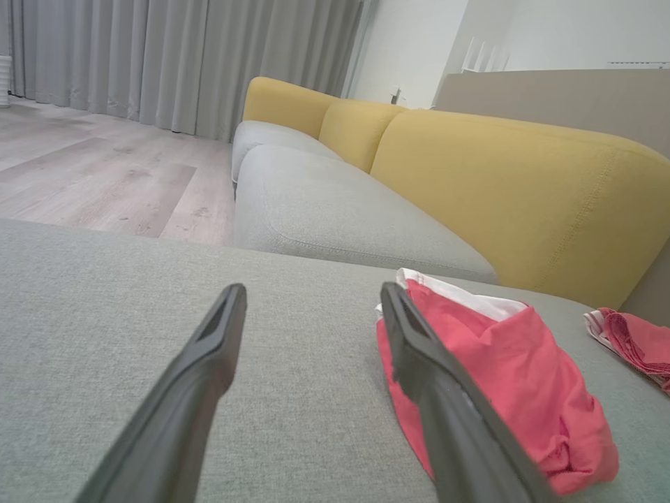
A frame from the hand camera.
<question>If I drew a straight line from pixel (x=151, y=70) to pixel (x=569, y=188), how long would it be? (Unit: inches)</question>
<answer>134.3 in</answer>
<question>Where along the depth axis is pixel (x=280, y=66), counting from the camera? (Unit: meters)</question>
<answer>3.228 m</answer>
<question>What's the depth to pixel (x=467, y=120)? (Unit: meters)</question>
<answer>1.150 m</answer>
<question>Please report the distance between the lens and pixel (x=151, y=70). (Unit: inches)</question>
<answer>116.5 in</answer>
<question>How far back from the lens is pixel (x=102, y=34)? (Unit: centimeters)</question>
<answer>276.8 cm</answer>
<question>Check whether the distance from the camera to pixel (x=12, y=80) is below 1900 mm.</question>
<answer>No</answer>
